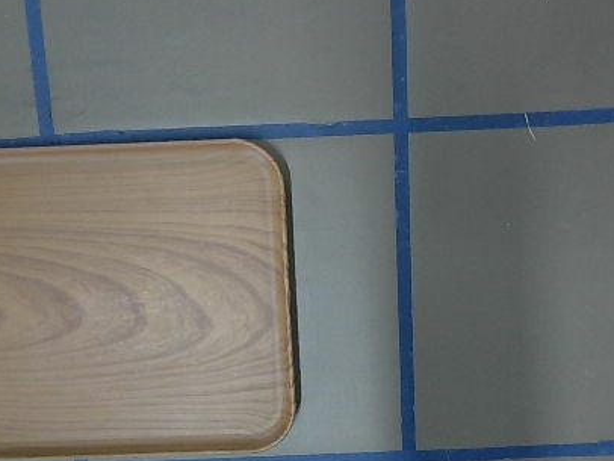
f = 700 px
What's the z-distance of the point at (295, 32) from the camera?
The depth is 18.7 inches.
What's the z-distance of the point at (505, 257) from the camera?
The depth is 19.2 inches.
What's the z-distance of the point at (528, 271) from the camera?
The depth is 19.2 inches.
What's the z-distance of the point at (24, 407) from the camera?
The depth is 20.4 inches.
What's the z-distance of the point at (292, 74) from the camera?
The depth is 18.9 inches.
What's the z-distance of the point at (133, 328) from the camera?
The depth is 19.9 inches.
